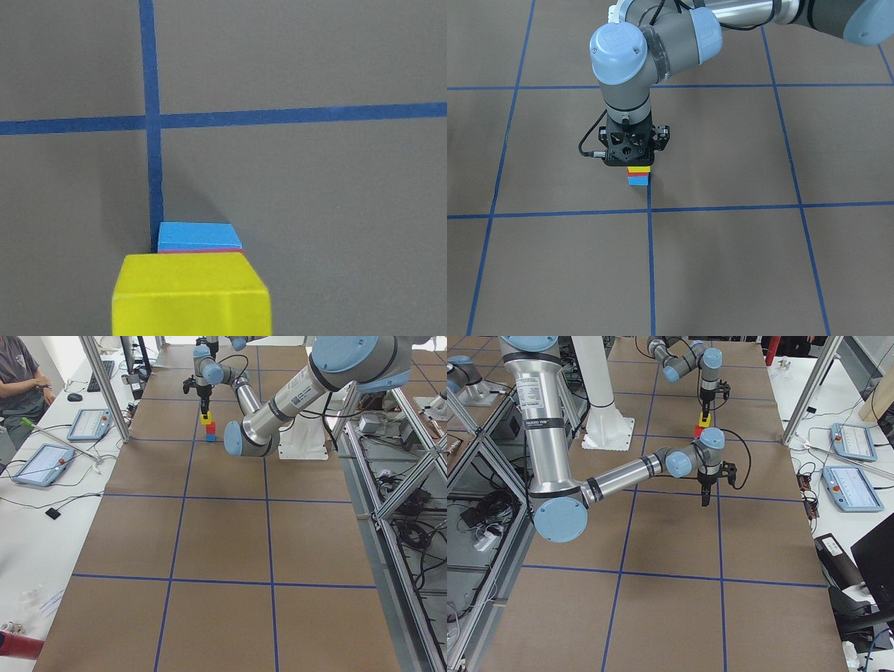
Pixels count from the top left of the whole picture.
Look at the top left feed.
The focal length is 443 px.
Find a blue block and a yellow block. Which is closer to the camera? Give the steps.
Blue block: at (199, 235), depth ≈ 28.6 cm
Yellow block: at (193, 299), depth ≈ 14.4 cm
Comparison: 14.4 < 28.6
Closer: yellow block
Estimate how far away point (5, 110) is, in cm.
31.6
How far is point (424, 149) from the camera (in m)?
0.31
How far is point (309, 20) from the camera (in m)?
0.31
